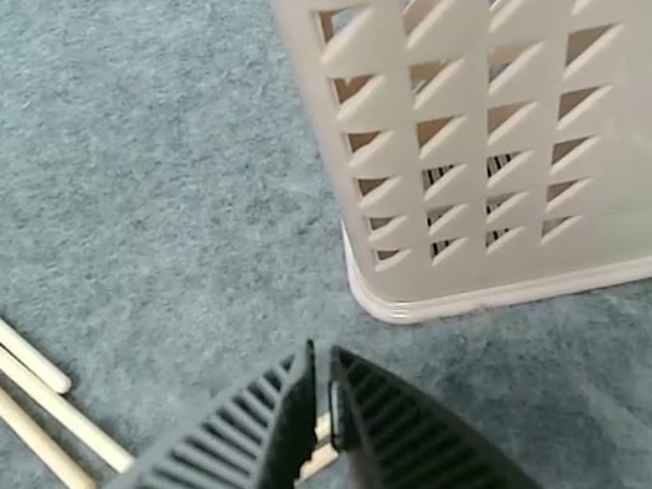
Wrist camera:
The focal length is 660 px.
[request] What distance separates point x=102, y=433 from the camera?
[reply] 20.2cm.
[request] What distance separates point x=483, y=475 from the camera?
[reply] 8.5cm.
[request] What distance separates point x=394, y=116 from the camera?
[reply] 13.5cm.
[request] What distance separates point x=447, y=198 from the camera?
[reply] 15.8cm.
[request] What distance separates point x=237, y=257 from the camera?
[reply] 22.5cm.
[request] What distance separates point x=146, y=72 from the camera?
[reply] 28.5cm.
